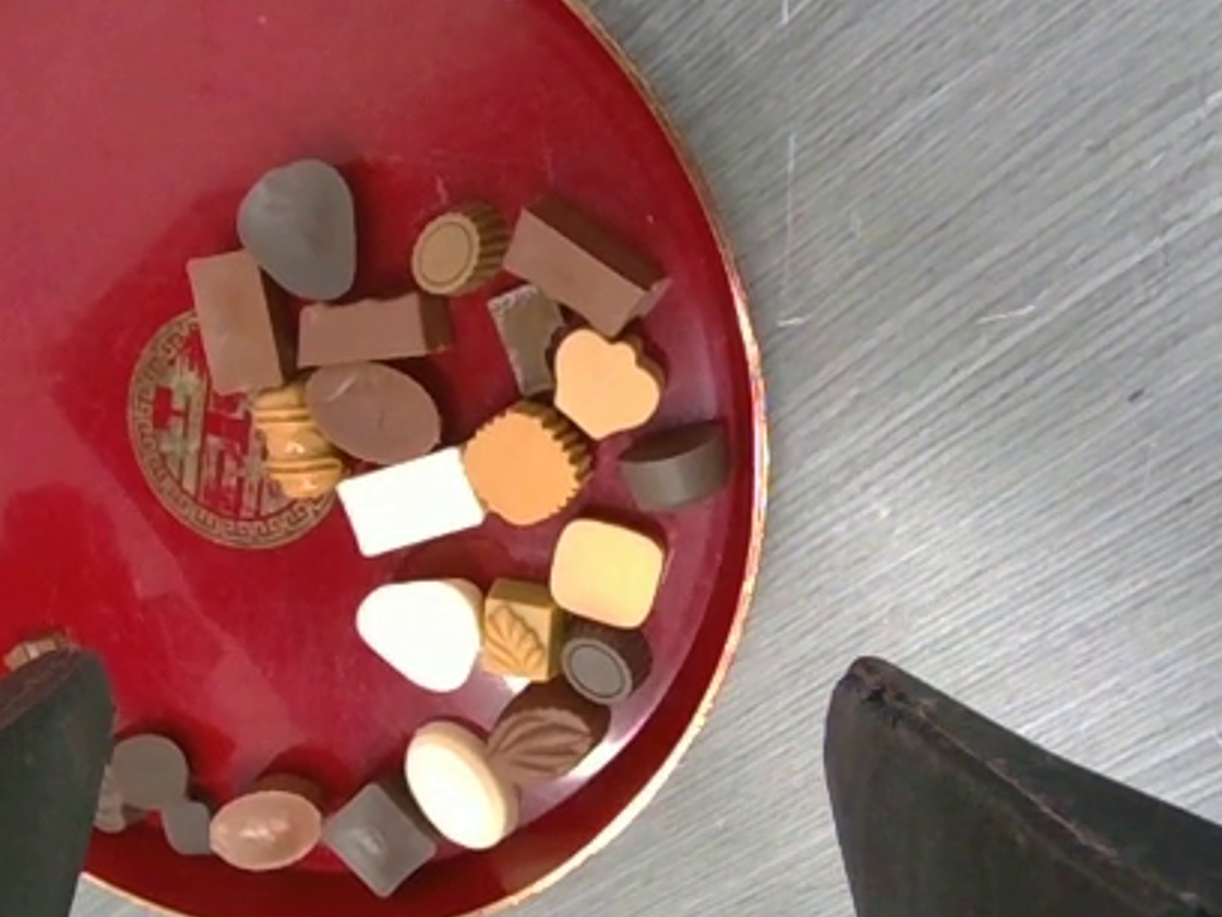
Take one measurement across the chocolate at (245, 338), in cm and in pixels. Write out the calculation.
Actual size ≈ 3.6 cm
Edge pixels: (229, 253), (256, 391)
Size in pixels = √((256 - 229)² + (391 - 253)²) = 141 px
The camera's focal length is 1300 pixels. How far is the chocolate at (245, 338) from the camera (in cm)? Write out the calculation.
Distance from the camera = focal length · actual size / size in pixels = 1300 · 3.6 / 141 = 33.2 cm
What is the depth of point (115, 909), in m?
0.443
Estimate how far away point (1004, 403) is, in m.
0.302
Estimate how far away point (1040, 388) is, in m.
0.298
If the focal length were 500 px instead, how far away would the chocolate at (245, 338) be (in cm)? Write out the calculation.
Distance from the camera = focal length · actual size / size in pixels = 500 · 3.6 / 141 = 12.8 cm
